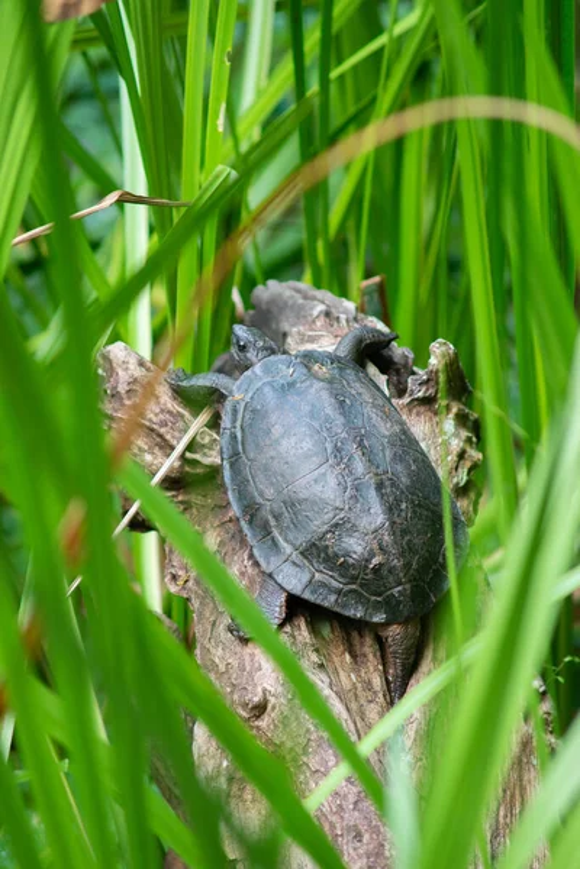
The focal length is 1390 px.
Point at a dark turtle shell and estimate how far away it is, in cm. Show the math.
Pixel: (334, 490)
Opposite edges: (258, 365), (412, 617)
Apparent size = √((412 - 258)² + (617 - 365)²) = 295 px
Real size ≈ 17.3 cm
Depth = focal length · real size / apparent size = 1390 · 17.3 / 295 = 81.5 cm
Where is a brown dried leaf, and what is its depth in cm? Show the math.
Pixel: (100, 207)
Opposite edges: (12, 241), (192, 203)
Apparent size = √((192 - 12)² + (241 - 203)²) = 184 px
Real size ≈ 9.6 cm
Depth = focal length · real size / apparent size = 1390 · 9.6 / 184 = 72.5 cm
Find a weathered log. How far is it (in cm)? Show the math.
Pixel: (309, 624)
Opposite edges: (270, 281), (353, 868)
Apparent size = √((353 - 270)² + (868 - 281)²) = 593 px
Real size ≈ 34.5 cm
Depth = focal length · real size / apparent size = 1390 · 34.5 / 593 = 80.9 cm
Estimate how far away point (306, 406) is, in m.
0.844
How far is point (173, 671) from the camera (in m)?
0.483
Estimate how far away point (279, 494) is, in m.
0.822
